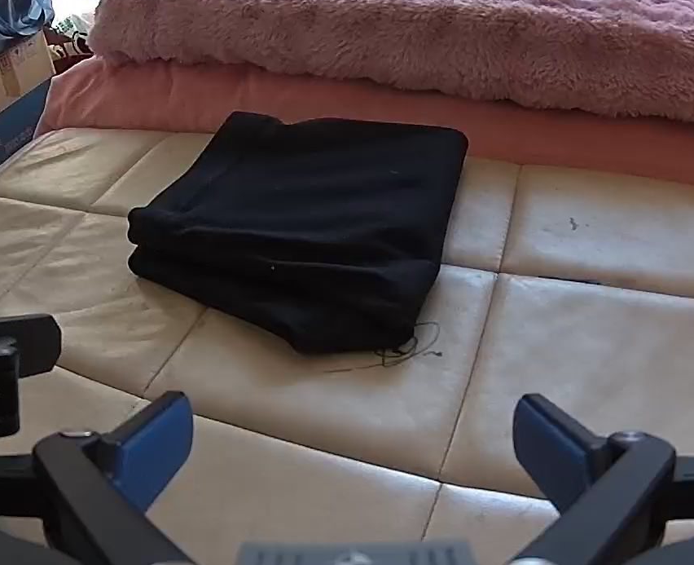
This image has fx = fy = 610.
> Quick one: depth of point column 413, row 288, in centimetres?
39.6 cm.
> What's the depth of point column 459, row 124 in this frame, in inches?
22.7 in.
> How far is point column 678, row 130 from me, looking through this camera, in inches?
20.5 in.
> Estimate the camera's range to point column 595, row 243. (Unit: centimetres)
44.2 cm.
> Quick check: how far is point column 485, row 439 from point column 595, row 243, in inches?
7.8 in.
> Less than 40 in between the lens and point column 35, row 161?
Yep.
